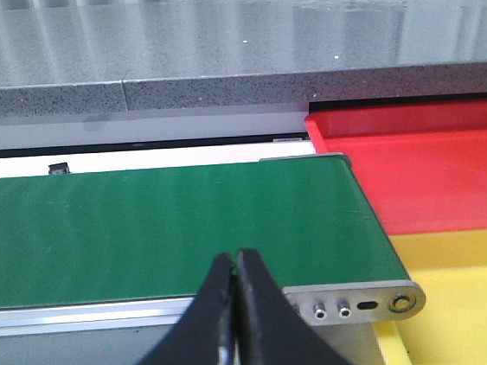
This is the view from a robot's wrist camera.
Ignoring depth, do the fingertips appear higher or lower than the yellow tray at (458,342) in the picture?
In the picture, the fingertips appear higher than the yellow tray at (458,342).
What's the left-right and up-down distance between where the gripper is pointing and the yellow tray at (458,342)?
14.2 cm right and 13.4 cm down should do it.
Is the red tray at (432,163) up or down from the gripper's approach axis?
In the end effector's frame, pointing straight at the red tray at (432,163) requires the gripper to move down.
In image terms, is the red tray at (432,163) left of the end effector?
Nope
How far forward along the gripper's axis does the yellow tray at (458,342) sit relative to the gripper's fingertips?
Something like 12.6 cm.
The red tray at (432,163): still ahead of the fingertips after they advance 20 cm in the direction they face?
Yep
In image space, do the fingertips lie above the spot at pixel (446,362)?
Yep.
